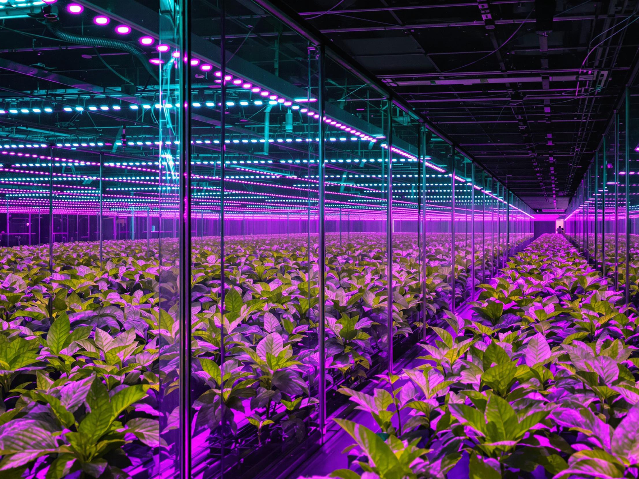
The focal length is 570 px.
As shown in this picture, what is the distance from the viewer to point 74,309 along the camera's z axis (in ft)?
14.7

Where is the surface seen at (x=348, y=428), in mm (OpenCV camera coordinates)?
(100, 660, 1985)

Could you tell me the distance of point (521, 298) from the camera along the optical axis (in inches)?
217

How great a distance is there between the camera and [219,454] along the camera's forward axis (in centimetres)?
283

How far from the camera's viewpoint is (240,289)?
5276 mm

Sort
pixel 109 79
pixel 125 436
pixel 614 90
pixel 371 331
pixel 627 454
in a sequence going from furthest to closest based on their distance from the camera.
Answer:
1. pixel 109 79
2. pixel 614 90
3. pixel 371 331
4. pixel 125 436
5. pixel 627 454

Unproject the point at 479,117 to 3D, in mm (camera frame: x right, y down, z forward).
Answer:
(2839, -2167, 10075)

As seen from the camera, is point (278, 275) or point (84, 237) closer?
point (278, 275)

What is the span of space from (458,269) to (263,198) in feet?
16.1

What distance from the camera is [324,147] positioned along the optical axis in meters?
4.29

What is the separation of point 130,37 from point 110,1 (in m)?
2.09

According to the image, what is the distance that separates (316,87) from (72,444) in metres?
2.93

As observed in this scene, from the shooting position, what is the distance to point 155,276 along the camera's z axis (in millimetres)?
5997

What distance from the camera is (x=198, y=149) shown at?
2.61m

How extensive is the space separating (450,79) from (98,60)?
5308mm

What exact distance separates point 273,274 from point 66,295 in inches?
89.5

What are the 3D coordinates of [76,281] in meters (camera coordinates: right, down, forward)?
(-2.49, 0.43, 5.81)

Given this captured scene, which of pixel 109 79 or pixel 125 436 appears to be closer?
pixel 125 436

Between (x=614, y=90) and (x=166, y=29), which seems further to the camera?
(x=614, y=90)

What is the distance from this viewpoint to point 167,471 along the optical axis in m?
2.27

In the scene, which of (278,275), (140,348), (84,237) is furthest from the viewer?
(84,237)

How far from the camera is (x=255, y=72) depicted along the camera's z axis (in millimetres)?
5425

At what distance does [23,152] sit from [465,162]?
28.5 ft
